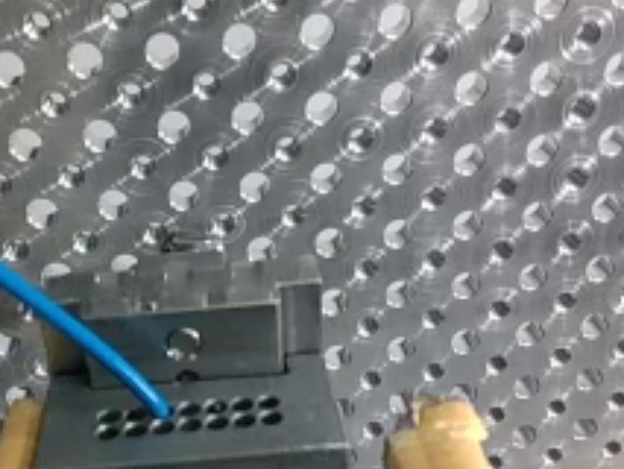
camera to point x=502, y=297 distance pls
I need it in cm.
27.3 cm

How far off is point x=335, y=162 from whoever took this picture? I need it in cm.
24.7 cm

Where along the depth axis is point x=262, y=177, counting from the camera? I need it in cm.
24.6 cm

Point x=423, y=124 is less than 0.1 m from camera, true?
nope

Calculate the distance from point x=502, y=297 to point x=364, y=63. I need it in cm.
8.5 cm

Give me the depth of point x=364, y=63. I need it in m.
0.239 m

